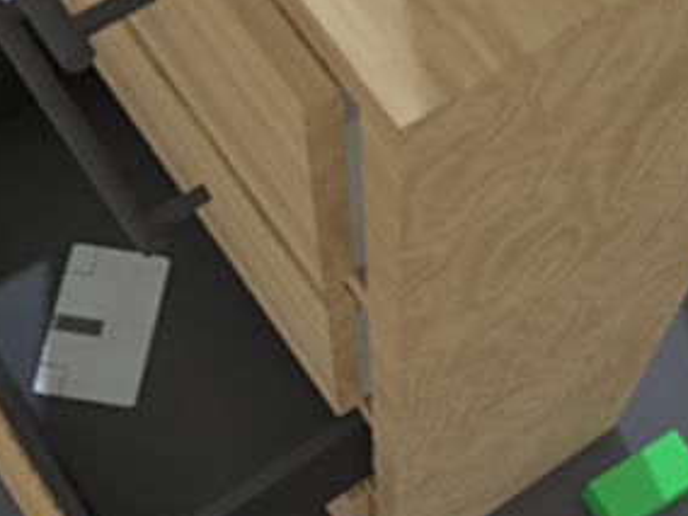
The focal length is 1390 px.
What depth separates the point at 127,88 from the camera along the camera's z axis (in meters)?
0.61

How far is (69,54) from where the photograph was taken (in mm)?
422

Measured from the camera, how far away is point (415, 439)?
1.939ft

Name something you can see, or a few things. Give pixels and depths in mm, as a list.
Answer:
- card [102, 325]: 763 mm
- block [643, 485]: 853 mm

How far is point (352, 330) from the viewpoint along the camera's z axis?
1.672ft

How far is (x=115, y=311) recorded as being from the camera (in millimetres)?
766
